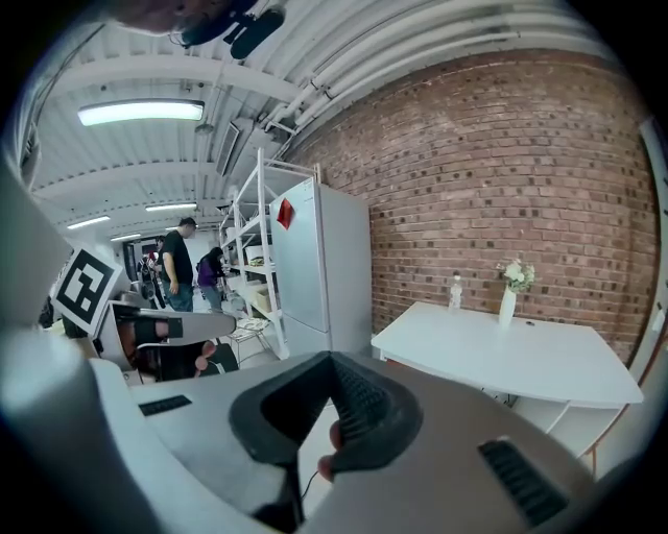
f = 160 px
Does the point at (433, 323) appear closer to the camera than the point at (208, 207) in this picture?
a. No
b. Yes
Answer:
b
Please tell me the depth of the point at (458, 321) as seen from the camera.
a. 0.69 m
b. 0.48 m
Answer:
a
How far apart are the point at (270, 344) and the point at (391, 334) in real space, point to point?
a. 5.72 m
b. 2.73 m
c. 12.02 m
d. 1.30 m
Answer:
d
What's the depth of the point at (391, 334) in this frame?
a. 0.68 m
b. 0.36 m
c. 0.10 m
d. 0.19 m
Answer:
a
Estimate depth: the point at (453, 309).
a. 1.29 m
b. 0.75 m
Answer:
b
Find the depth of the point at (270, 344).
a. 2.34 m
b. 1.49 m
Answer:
b
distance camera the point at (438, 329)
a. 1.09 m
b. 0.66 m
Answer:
b
